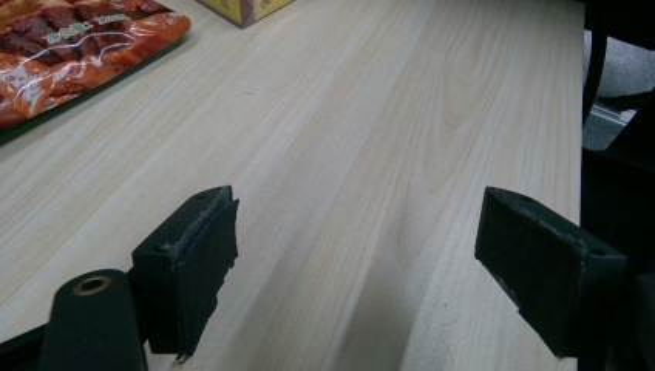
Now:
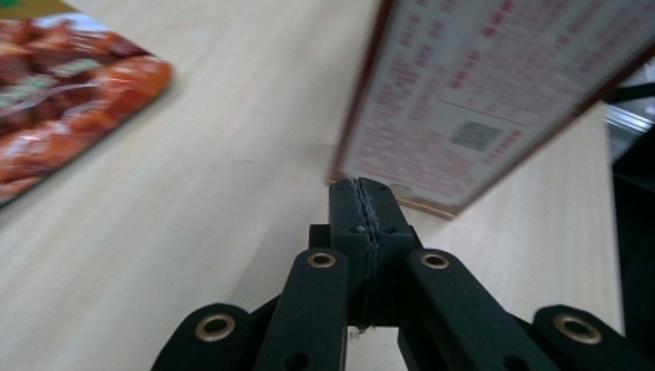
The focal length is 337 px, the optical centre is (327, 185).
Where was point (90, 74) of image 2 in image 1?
[122, 24]
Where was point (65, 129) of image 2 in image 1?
[99, 61]
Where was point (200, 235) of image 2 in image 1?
[204, 144]
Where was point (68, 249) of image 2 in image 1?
[98, 149]
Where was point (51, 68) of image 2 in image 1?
[92, 18]
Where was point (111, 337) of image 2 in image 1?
[128, 211]
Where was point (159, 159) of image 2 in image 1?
[175, 89]
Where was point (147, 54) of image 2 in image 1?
[169, 11]
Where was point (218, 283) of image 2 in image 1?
[217, 179]
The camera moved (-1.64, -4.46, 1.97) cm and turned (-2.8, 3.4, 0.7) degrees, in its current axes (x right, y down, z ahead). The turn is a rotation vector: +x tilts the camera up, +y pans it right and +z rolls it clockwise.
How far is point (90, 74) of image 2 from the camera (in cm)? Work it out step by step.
Same point in image 1: (122, 24)
Lens distortion: small
With the camera's turn undone = (122, 24) rotated by (2.8, -3.4, -0.7) degrees = (86, -1)
Disparity in y = -1 - 74 = -75 px
Pixels from centre = -1 - 185 = -186 px
Depth = (focal length × move down - pixels from centre × move ahead) / disparity = (337 × (-4.46) - (-186) × 1.97) / (-75) = (-1503.02 - (-366.42)) / (-75) = -1136.6 / (-75) = 15.2 cm
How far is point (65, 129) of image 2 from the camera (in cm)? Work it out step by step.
Same point in image 1: (99, 61)
Lens distortion: small
With the camera's turn undone = (99, 61) rotated by (2.8, -3.4, -0.7) degrees = (62, 39)
Disparity in y = 39 - 129 = -90 px
Pixels from centre = 39 - 185 = -146 px
Depth = (focal length × move down - pixels from centre × move ahead) / disparity = (337 × (-4.46) - (-146) × 1.97) / (-90) = (-1503.02 - (-287.62)) / (-90) = -1215.4 / (-90) = 13.5 cm
